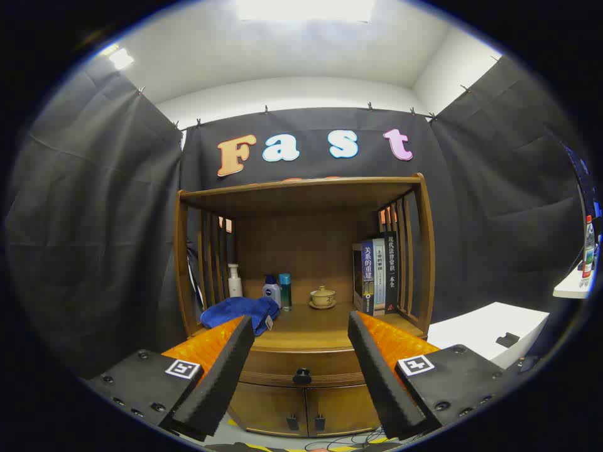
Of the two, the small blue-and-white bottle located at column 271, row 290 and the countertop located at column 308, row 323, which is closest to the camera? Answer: the countertop
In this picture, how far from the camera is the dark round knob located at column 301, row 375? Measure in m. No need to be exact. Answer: 0.34m
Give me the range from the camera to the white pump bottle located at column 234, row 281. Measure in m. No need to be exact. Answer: 0.65m
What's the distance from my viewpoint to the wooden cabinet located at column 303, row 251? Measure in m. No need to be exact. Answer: 0.76m
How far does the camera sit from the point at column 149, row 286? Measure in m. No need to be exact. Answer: 0.82m
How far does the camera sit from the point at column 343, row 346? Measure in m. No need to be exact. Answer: 0.36m
